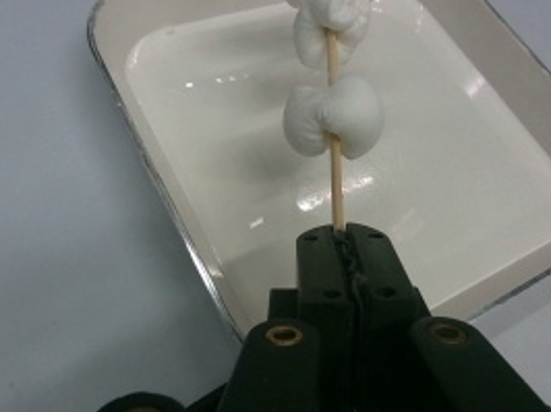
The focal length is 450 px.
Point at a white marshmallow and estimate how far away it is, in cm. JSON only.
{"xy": [336, 108], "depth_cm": 9.1}
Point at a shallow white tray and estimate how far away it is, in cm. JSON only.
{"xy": [489, 183], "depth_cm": 16.3}
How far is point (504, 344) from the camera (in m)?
0.140
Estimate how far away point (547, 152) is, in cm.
17.1
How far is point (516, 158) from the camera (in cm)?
17.0
